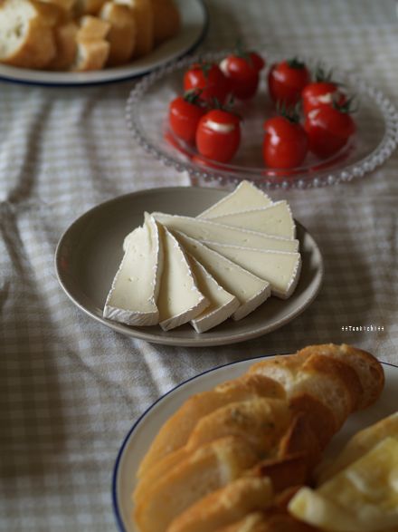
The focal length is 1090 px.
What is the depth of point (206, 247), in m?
0.655
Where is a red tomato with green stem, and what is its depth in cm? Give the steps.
Pixel: (329, 129)
Edges: (313, 152), (350, 99)
Apparent size = √((350 - 313)² + (152 - 99)²) = 65 px
Physical size ≈ 4.6 cm
Depth = focal length × physical size / apparent size = 1090 × 4.6 / 65 = 77.1 cm
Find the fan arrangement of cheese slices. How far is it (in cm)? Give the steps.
Pixel: (206, 263)
Edges: (105, 303), (295, 230)
Apparent size = √((295 - 105)² + (303 - 230)²) = 204 px
Physical size ≈ 12.0 cm
Depth = focal length × physical size / apparent size = 1090 × 12.0 / 204 = 64.1 cm
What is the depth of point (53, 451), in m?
0.569
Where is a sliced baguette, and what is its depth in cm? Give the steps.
Pixel: (204, 407)
Edges: (137, 472), (268, 378)
Apparent size = √((268 - 137)² + (472 - 378)²) = 161 px
Physical size ≈ 7.6 cm
Depth = focal length × physical size / apparent size = 1090 × 7.6 / 161 = 51.5 cm
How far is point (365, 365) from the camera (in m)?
0.558
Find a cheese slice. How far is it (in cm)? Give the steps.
Pixel: (224, 234)
Edges: (152, 214), (297, 248)
Apparent size = √((297 - 152)² + (248 - 214)²) = 149 px
Physical size ≈ 9.1 cm
Depth = focal length × physical size / apparent size = 1090 × 9.1 / 149 = 66.6 cm
